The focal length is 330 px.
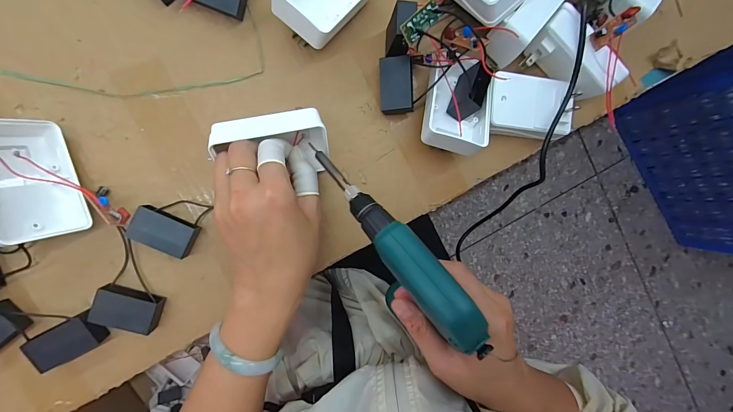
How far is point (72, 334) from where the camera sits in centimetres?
26.4

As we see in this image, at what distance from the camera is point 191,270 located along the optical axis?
299mm

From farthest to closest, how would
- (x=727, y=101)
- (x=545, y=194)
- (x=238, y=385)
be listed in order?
1. (x=545, y=194)
2. (x=727, y=101)
3. (x=238, y=385)

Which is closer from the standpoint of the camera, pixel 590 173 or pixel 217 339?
pixel 217 339

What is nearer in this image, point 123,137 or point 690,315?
point 123,137

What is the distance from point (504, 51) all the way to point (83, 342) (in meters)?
0.444

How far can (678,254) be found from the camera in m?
1.241

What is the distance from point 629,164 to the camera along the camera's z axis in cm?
121.1

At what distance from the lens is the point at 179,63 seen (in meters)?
0.290

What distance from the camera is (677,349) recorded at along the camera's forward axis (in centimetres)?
129.0

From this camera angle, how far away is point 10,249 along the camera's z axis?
10.56 inches

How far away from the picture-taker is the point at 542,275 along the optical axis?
1.192 meters

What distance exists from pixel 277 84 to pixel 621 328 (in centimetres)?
152.8

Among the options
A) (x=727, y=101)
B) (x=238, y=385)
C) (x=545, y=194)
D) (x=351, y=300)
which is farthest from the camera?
(x=545, y=194)

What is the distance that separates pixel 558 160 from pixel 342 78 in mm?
1128

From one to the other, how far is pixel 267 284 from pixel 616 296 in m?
1.448

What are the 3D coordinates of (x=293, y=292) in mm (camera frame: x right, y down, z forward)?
(-56, 67, 255)

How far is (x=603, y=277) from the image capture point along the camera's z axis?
1222 millimetres

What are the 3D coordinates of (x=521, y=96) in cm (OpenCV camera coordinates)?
(14.7, -10.4, 31.3)

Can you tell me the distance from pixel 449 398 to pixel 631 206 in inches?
52.10

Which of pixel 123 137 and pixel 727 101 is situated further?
pixel 727 101

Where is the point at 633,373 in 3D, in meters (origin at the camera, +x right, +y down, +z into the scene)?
(1.027, 0.646, 1.268)

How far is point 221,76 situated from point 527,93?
284 millimetres
